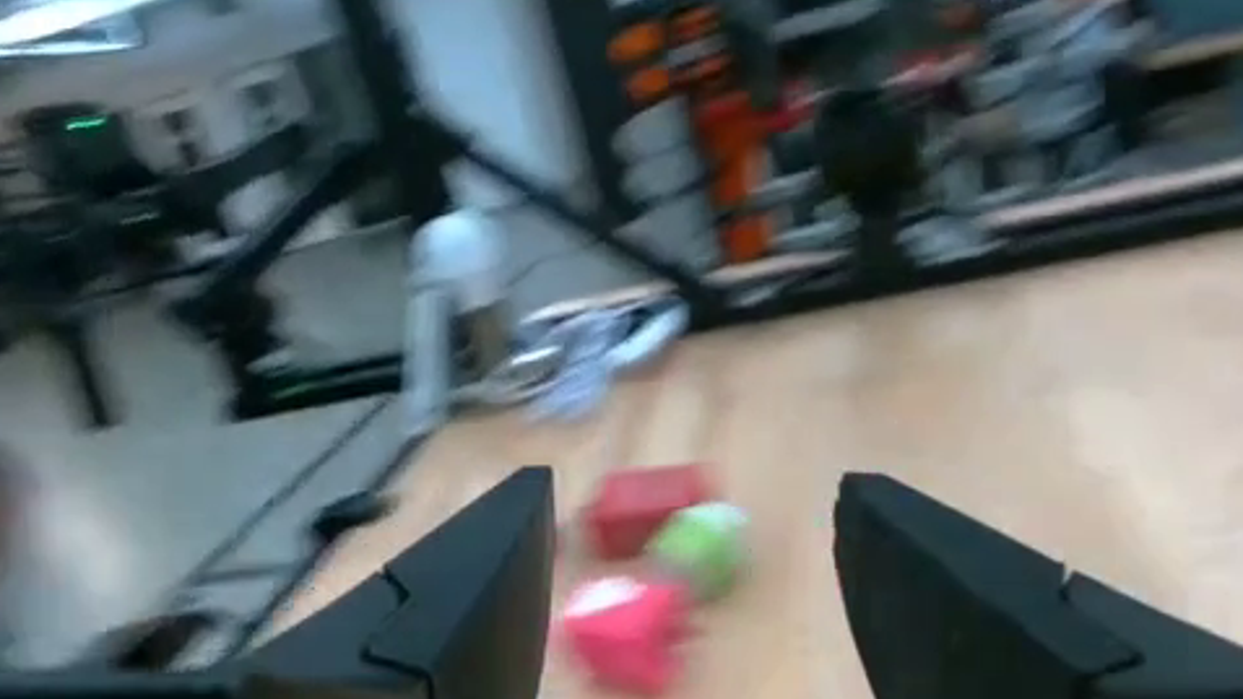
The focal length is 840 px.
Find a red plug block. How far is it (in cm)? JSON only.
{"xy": [625, 611], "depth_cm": 32.8}
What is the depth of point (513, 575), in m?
0.079
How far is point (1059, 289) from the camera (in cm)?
58.4
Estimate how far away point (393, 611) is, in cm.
6.6
